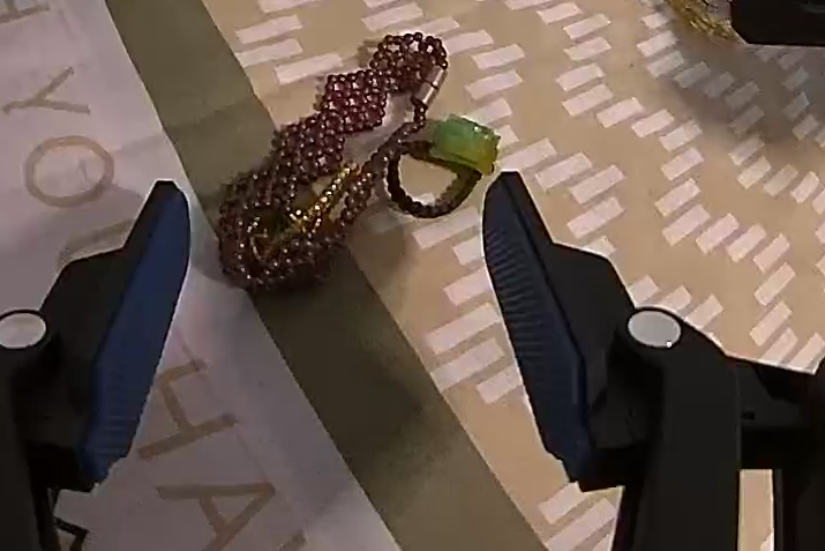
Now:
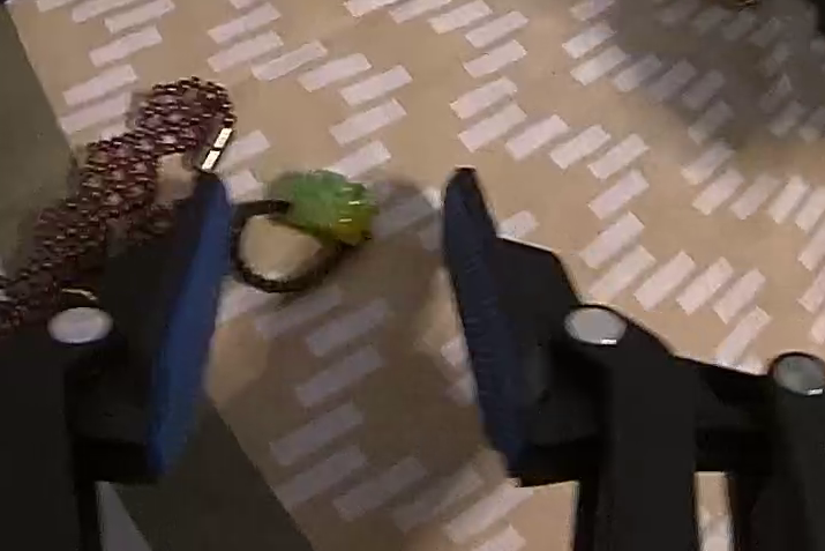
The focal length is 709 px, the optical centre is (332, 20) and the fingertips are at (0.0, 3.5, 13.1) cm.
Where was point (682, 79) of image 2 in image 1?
[726, 84]
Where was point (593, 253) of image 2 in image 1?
[665, 204]
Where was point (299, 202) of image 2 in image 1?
[444, 141]
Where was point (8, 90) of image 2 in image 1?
[184, 24]
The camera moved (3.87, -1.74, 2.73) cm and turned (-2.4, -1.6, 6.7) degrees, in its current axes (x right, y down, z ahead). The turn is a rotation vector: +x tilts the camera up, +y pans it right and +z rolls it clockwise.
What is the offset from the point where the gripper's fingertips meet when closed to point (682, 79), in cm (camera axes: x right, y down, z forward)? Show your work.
Same point in image 1: (726, 84)
Lens distortion: too large to triangulate
Depth by eye ≈ 15.8 cm
Right of the camera ≈ 8.6 cm
Down from the camera ≈ 1.4 cm
Offset = (right, down, depth) − fingertips = (8.6, 1.4, 15.8) − (0.0, 3.5, 13.1) = (8.6, -2.1, 2.7) cm
Between the fingers? no
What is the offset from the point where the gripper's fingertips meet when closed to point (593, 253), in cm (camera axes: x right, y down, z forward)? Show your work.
Same point in image 1: (665, 204)
Lens distortion: large, but it has little effect on this depth
Corrected for the turn = (665, 204) rotated by (2.4, 1.6, -6.7) degrees = (704, 134)
Shift in y = 134 − 253 = -119 px
Pixels from centre = 134 − 20 = 114 px
Depth = (focal length × move down − pixels from centre × move ahead) / shift = (709 × (-1.74) − 114 × 2.73) / (-119) = (-1233.66 − 311.22) / (-119) = -1544.88 / (-119) = 13.0 cm
Right of the camera ≈ 5.2 cm
Down from the camera ≈ 4.6 cm
Offset = (right, down, depth) − fingertips = (5.2, 4.6, 13.0) − (0.0, 3.5, 13.1) = (5.2, 1.1, -0.1) cm
Between the fingers? no
